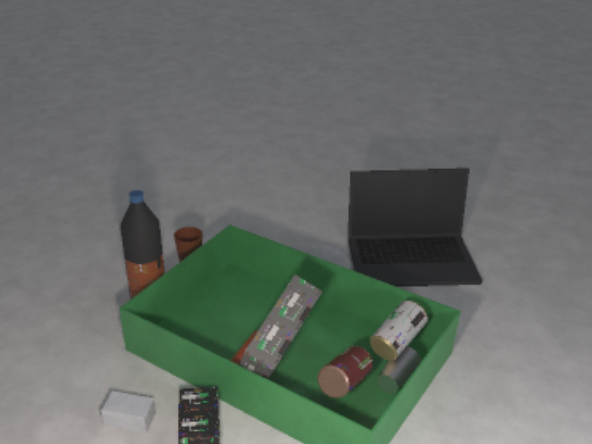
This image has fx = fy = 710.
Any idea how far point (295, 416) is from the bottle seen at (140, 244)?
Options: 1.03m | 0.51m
0.51m

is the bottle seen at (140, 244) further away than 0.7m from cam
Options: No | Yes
Yes

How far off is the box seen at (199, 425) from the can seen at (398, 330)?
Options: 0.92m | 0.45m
0.45m

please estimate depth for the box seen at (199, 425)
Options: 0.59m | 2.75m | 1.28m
1.28m

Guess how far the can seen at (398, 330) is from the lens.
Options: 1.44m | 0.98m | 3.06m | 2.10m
1.44m

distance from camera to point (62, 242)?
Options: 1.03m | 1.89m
1.89m

